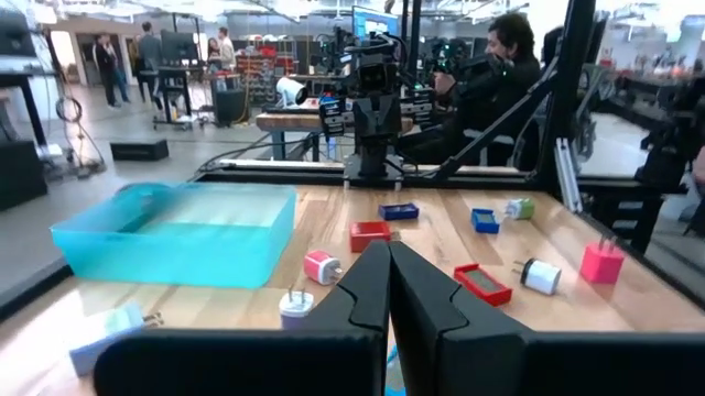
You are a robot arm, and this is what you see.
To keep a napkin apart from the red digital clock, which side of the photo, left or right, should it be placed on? left
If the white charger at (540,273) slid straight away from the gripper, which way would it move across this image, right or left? right
